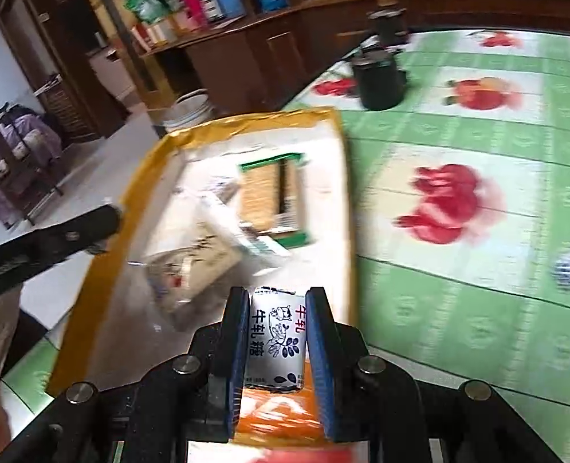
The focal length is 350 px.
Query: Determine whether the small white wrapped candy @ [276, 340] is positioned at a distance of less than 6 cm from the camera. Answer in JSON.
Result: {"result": false}
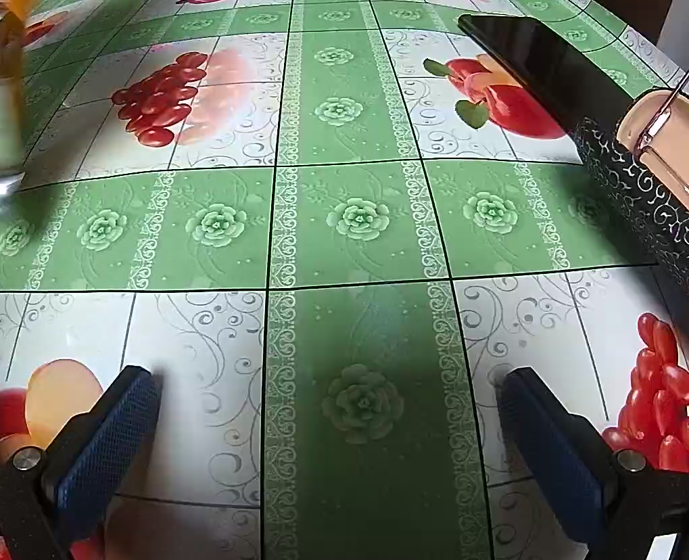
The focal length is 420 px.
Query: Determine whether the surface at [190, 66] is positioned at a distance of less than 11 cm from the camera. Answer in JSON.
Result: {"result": false}
